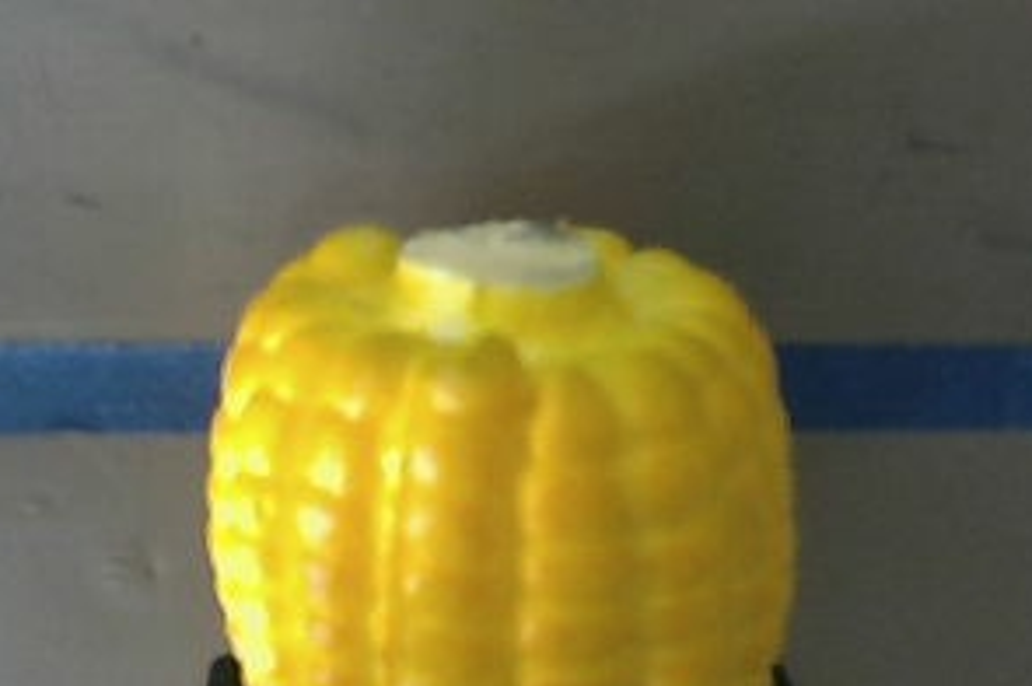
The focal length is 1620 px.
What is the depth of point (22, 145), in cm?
15.5
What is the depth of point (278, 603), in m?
0.13
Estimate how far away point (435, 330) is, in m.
0.13
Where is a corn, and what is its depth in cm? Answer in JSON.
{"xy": [505, 540], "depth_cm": 12.0}
